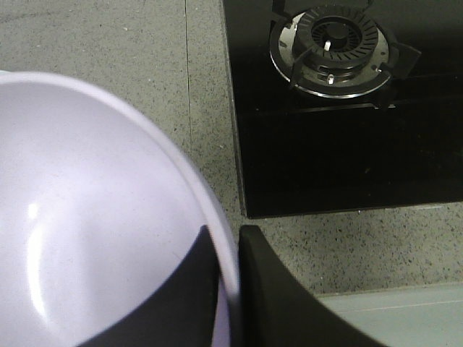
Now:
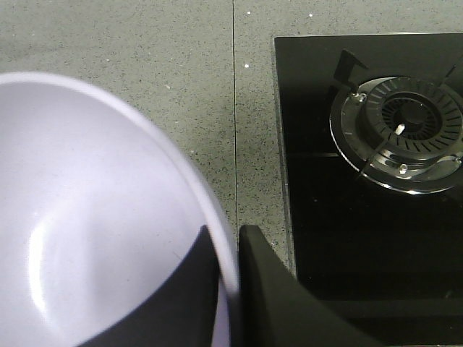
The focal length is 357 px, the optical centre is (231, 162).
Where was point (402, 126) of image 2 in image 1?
[328, 43]
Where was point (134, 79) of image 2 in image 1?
[94, 27]
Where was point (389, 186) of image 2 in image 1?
[320, 94]
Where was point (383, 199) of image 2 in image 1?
[315, 105]
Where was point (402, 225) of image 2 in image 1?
[331, 123]
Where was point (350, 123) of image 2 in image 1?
[287, 50]
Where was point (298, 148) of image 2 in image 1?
[242, 71]
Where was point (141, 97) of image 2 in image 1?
[100, 41]
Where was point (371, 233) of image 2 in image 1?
[305, 131]
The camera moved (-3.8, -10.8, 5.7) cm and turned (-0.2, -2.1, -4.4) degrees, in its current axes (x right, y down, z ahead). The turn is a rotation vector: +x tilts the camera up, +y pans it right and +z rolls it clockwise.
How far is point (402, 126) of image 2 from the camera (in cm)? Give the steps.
Match in image 1: (328, 43)
Lens distortion: small
Without the rotation = (328, 43) rotated by (0.2, 2.1, 4.4) degrees = (351, 49)
Disparity in y = 49 − 126 = -77 px
Pixels from centre = 49 − 162 = -113 px
Depth = (focal length × move down − pixels from centre × move ahead) ÷ disparity = (357 × (-10.8) − (-113) × 5.7) ÷ (-77) = (-3855.6 − (-644.1)) ÷ (-77) = -3211.5 ÷ (-77) = 41.7 cm
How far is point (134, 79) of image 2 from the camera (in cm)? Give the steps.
Match in image 1: (94, 27)
Lens distortion: small
Without the rotation = (94, 27) rotated by (0.2, 2.1, 4.4) degrees = (119, 18)
Disparity in y = 18 − 79 = -61 px
Pixels from centre = 18 − 162 = -144 px
Depth = (focal length × move down − pixels from centre × move ahead) ÷ disparity = (357 × (-10.8) − (-144) × 5.7) ÷ (-61) = (-3855.6 − (-820.8)) ÷ (-61) = -3034.8 ÷ (-61) = 49.8 cm
